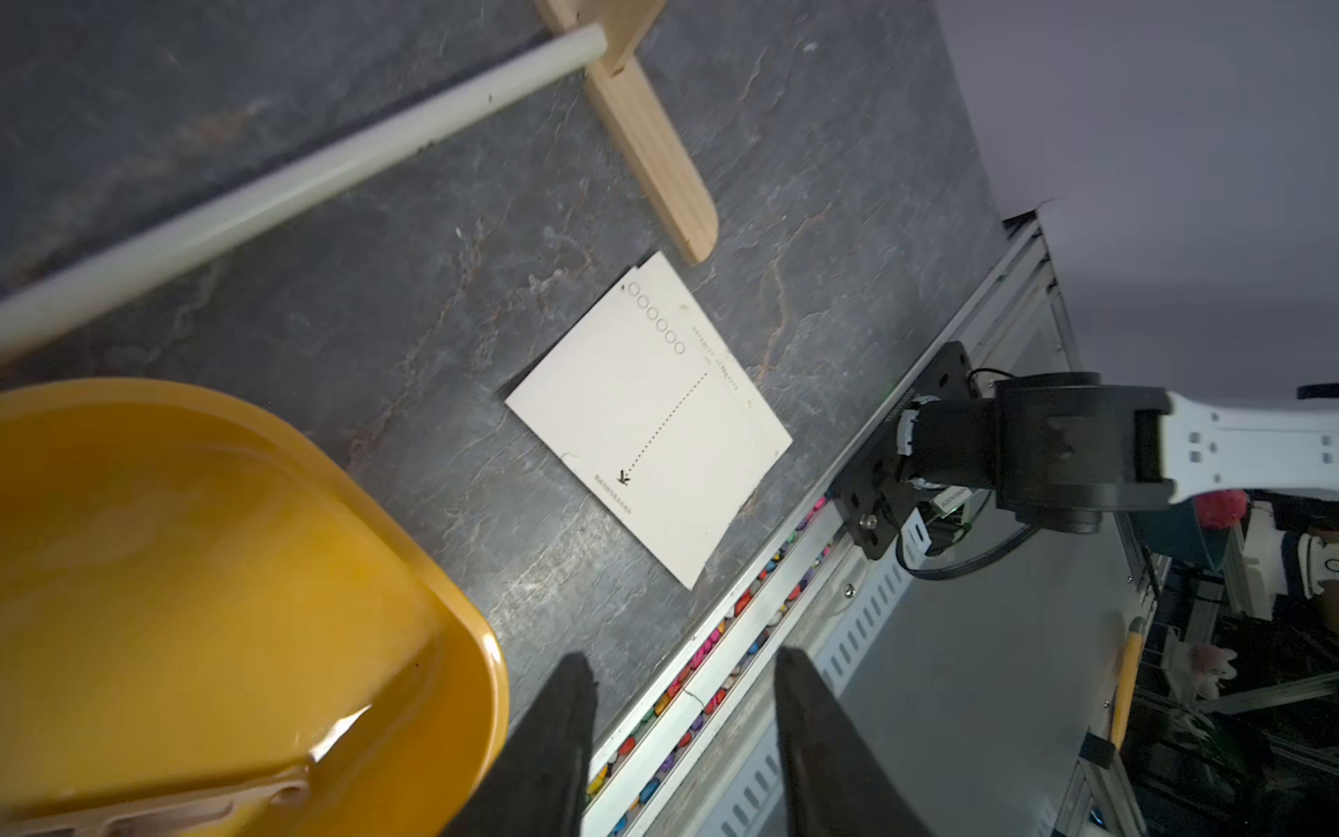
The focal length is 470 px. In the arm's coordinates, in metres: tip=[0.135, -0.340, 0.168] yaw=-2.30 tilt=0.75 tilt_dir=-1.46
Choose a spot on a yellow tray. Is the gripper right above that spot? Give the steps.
Yellow tray: at (182, 545)
Where the gripper would land: (507, 547)
Offset right in the picture ~ -0.110 m
Offset up in the picture ~ 0.013 m
Picture right, in the arm's axes = (cos(yaw), sin(yaw)) = (cos(-2.30), sin(-2.30)) = (-0.666, -0.746)
Picture up, in the arm's axes = (-sin(yaw), cos(yaw)) = (0.746, -0.666)
Move = offset right * picture right + offset up * picture up = -0.110 * (-0.666, -0.746) + 0.013 * (0.746, -0.666) = (0.083, 0.073) m
New position = tip + move = (0.135, -0.340) + (0.083, 0.073) = (0.218, -0.267) m
Distance to move = sqrt(0.083**2 + 0.073**2) = 0.111 m
Lined up (within 0.02 m)? 0.111 >= 0.02, so no
